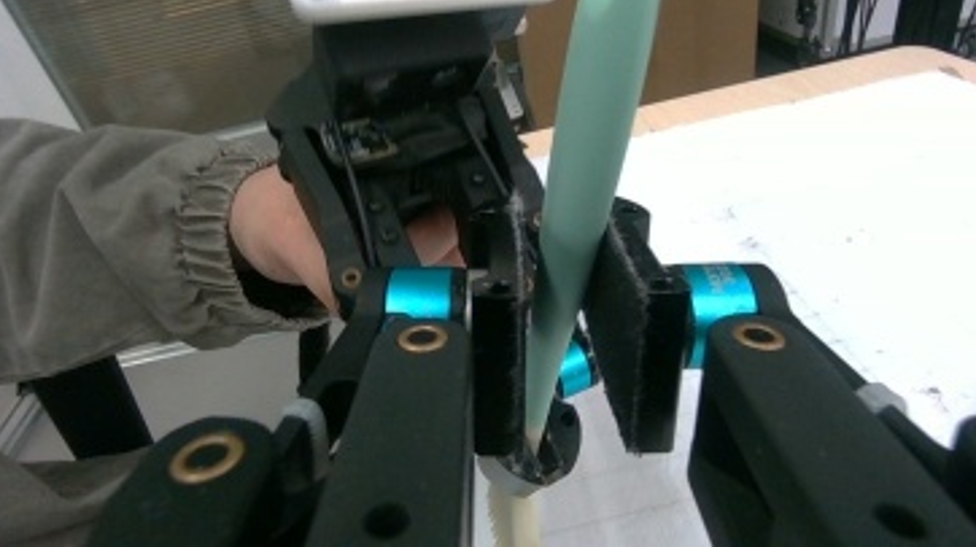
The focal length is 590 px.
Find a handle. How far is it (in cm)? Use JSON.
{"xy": [605, 74], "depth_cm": 8.1}
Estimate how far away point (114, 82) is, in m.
2.411
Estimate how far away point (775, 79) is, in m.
0.598
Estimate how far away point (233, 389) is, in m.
1.313
